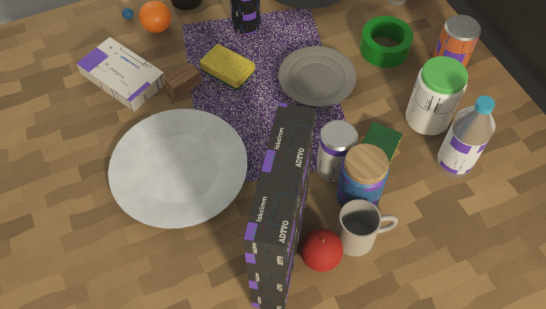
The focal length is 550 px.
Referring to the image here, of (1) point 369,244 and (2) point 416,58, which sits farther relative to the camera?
(2) point 416,58

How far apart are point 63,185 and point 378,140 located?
0.617m

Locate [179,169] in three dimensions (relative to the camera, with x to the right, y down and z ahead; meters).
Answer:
(-0.182, 0.029, 1.064)

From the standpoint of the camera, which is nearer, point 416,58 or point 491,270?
point 491,270

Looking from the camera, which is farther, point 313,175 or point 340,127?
point 313,175

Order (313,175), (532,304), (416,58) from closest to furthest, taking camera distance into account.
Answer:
(532,304) < (313,175) < (416,58)

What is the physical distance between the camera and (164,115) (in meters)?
1.119

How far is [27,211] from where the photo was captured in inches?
40.30

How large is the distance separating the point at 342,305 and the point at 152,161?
0.453m

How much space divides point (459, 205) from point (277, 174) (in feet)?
1.506

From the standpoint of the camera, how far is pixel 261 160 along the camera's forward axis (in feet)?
3.537

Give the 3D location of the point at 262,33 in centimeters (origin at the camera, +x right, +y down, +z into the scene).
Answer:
(-2.4, -27.7, 125.7)

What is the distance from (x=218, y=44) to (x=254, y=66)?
0.097m

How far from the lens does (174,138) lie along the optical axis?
110.3 centimetres

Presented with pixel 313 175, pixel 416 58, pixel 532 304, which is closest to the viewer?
pixel 532 304

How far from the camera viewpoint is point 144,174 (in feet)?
3.475

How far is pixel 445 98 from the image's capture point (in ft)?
3.271

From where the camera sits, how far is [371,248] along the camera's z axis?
0.981 metres

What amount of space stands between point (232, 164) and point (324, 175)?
0.179m

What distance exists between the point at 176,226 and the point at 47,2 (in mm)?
2016

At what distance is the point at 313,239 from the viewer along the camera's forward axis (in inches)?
36.21

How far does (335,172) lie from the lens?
101.3 cm

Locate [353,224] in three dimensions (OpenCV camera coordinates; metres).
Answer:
(0.148, 0.128, 1.001)
